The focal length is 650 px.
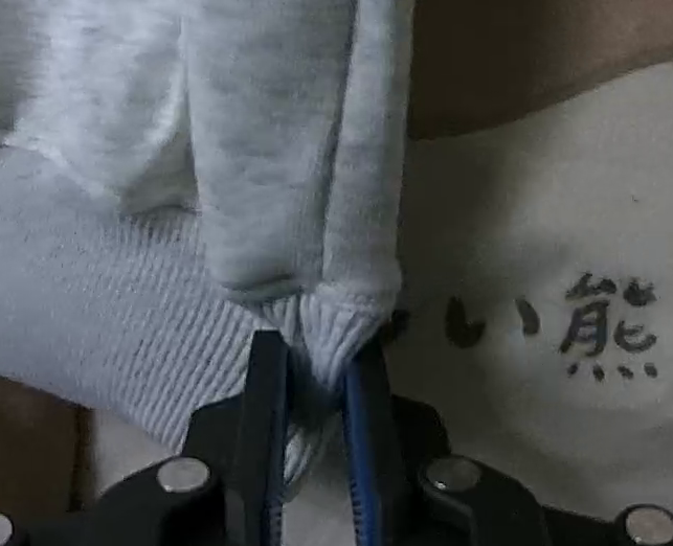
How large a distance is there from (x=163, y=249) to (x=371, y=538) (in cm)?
8.3

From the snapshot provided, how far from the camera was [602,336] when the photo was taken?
0.121 m

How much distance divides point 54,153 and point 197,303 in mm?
53

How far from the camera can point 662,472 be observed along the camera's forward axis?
0.122 m

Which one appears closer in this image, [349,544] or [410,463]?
[410,463]

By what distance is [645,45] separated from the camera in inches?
3.85

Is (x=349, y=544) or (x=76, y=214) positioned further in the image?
(x=349, y=544)

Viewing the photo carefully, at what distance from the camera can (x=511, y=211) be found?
0.119 metres

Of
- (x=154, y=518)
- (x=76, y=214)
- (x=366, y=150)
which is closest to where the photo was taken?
(x=154, y=518)

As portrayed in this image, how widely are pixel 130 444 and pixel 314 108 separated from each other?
0.118 meters

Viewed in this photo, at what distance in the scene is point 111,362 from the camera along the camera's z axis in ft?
0.469

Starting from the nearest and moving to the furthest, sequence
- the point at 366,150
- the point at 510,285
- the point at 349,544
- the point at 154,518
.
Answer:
1. the point at 154,518
2. the point at 366,150
3. the point at 510,285
4. the point at 349,544

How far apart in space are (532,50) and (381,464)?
74mm

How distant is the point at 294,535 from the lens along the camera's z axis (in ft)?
0.578

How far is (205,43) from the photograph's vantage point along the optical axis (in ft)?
0.332

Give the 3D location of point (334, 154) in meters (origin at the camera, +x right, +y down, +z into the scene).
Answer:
(0.000, -0.019, 0.104)

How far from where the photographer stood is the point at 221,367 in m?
0.134

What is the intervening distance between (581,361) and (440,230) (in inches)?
1.57

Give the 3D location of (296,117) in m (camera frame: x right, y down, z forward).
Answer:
(-0.006, -0.025, 0.102)

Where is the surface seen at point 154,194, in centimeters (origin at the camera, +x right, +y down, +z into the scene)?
(-4.0, -1.7, 13.6)

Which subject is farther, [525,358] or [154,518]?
[525,358]

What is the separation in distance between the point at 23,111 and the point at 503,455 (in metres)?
0.142

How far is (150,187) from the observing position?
5.30 inches
